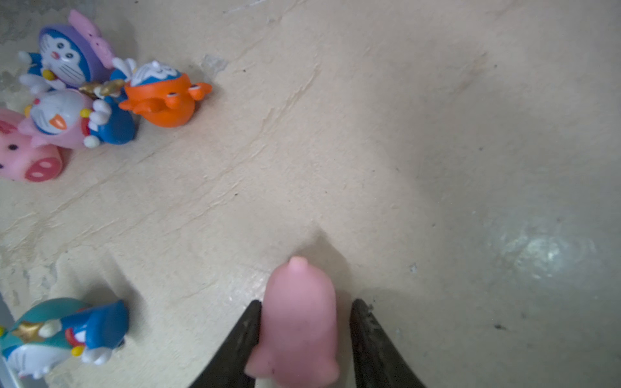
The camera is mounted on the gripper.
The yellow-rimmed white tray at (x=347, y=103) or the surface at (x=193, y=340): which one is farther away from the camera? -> I can't find the yellow-rimmed white tray in this picture.
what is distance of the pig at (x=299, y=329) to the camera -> 3.1 inches
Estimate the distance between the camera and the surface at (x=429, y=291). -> 3.8 inches
